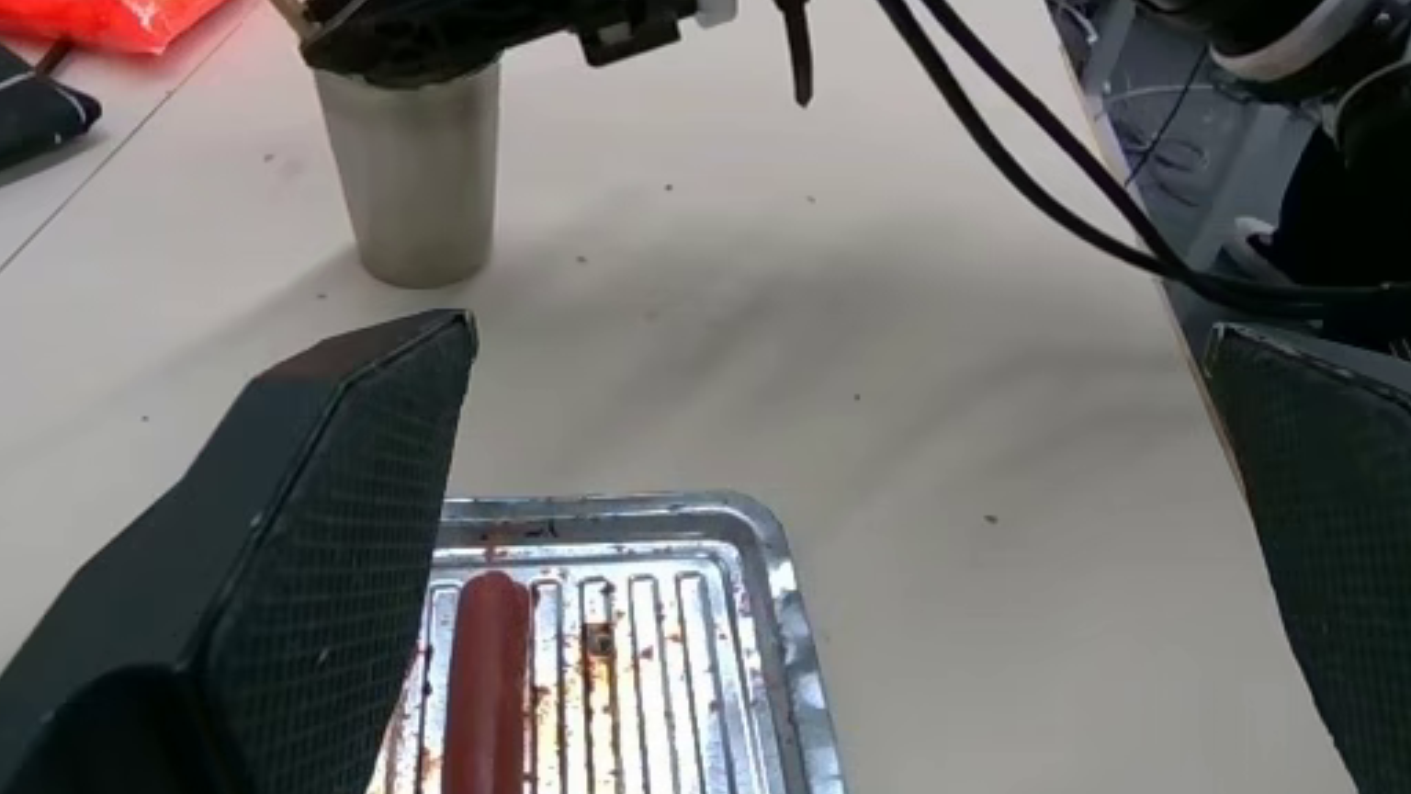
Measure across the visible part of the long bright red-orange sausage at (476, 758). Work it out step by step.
Physical span ~ 1.6 cm
Opposite edges: (446, 758), (523, 760)
Span in the image = sqrt((523 - 446)**2 + (760 - 758)**2) = 77 px
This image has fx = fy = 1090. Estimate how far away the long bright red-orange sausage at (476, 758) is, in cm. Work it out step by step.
Depth = focal length * physical span / span in the image = 1090 * 1.6 / 77 = 22.6 cm
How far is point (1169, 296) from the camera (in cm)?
42.1
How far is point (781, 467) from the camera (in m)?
0.323
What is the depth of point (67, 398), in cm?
31.1
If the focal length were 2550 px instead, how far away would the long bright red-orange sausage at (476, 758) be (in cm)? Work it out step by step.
Depth = focal length * physical span / span in the image = 2550 * 1.6 / 77 = 53.0 cm
